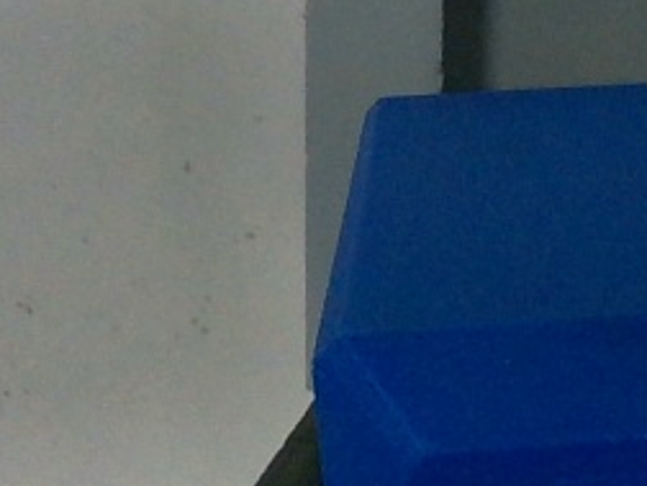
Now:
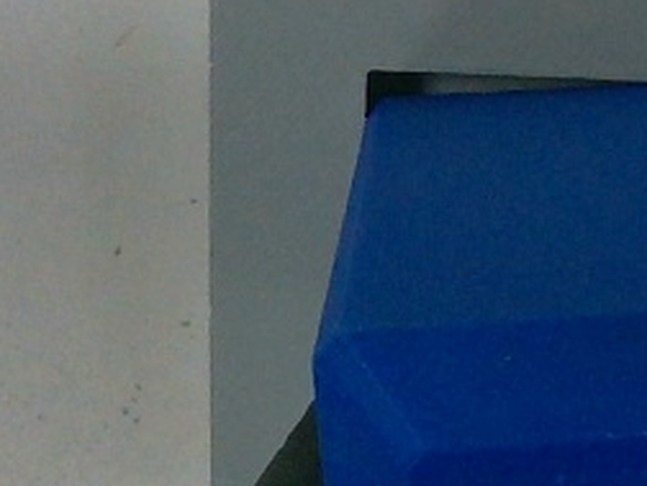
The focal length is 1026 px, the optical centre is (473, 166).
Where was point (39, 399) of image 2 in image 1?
[115, 310]
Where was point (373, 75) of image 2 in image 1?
out of view
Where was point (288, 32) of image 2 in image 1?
out of view
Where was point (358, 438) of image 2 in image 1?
on the gripper
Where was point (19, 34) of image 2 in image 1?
out of view
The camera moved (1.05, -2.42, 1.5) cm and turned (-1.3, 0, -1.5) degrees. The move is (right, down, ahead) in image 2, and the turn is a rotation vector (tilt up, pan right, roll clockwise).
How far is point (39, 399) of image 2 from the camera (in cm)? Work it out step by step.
Same point in image 1: (115, 310)
Lens distortion: small
With the camera's turn undone = (115, 310) rotated by (1.3, 0, 1.5) degrees = (113, 277)
Parallax in y = 277 − 399 = -122 px
Pixels from centre = 277 − 166 = 111 px
Depth = (focal length × move down − pixels from centre × move ahead) ÷ parallax = (1026 × (-2.42) − 111 × 1.5) ÷ (-122) = (-2482.92 − 166.5) ÷ (-122) = -2649.42 ÷ (-122) = 21.7 cm
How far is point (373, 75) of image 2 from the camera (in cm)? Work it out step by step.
Same point in image 1: out of view, so can't triangulate
Estimated depth ≈ 13.7 cm
